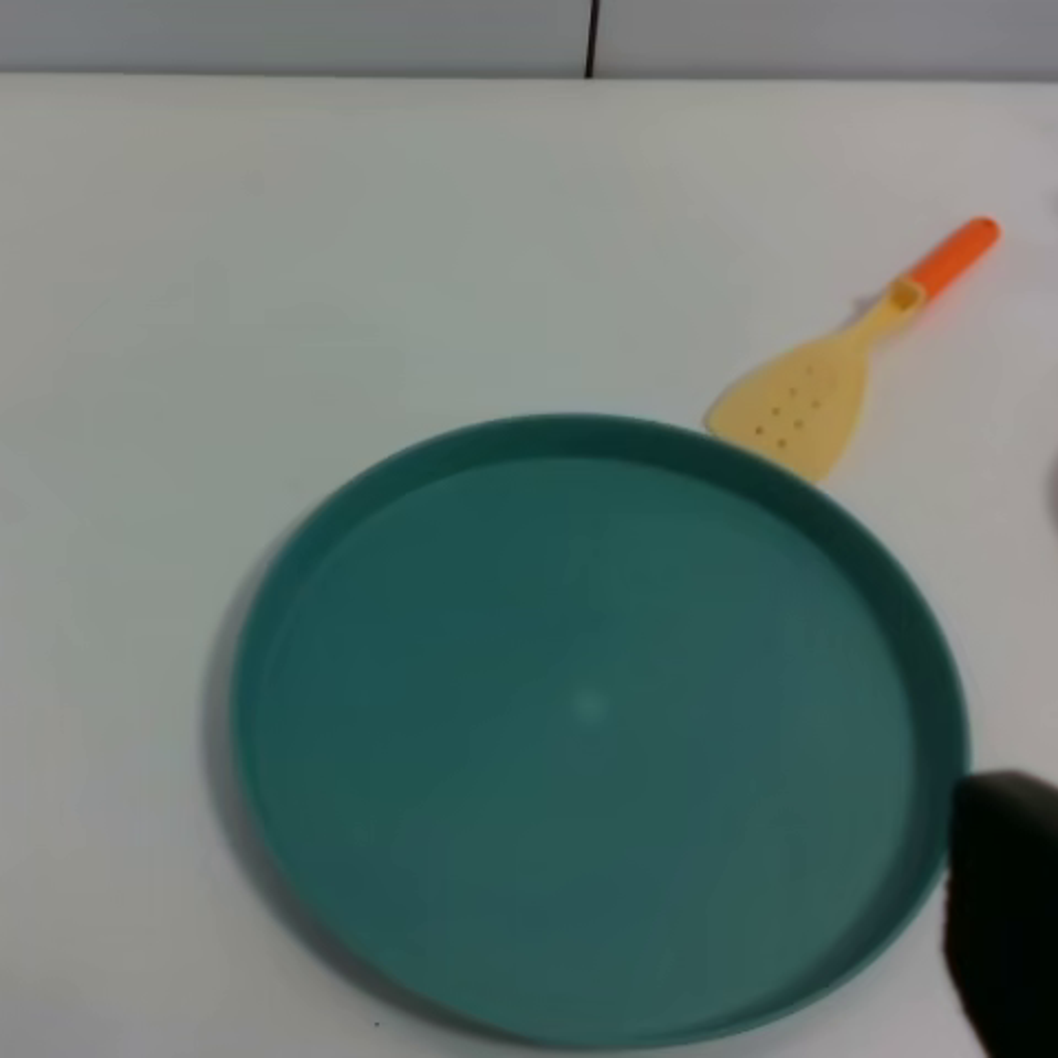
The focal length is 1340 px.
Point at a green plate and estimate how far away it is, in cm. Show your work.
Position in the image: (364, 730)
Edge pixels: (232, 731), (966, 731)
Size in the image = 966 - 232 = 734 px
True size: about 22.5 cm
Depth = focal length * true size / size in the image = 1340 * 22.5 / 734 = 41.1 cm
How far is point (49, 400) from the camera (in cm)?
52.5
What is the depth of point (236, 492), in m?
0.492
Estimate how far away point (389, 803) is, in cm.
40.3
